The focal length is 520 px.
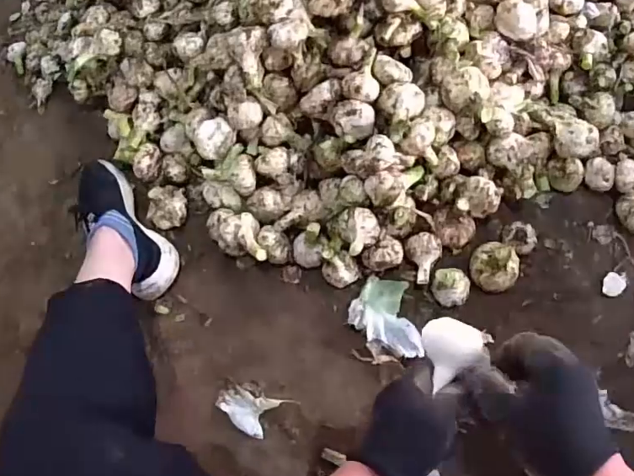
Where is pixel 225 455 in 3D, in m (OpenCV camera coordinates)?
(-0.132, 0.276, 0.634)

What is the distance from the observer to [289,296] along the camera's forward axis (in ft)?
2.259

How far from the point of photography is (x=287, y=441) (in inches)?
24.63

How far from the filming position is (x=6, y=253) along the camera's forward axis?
0.766 meters

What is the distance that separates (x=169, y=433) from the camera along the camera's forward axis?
65.4cm

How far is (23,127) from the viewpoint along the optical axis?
2.651ft

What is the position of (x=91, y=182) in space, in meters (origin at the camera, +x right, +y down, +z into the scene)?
(-0.359, -0.092, 0.759)

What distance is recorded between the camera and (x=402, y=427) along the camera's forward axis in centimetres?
35.1

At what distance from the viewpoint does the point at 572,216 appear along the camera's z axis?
688 mm

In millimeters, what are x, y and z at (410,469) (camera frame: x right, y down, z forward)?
(59, 159, 327)

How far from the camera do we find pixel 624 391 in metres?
0.604

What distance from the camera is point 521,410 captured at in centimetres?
35.0
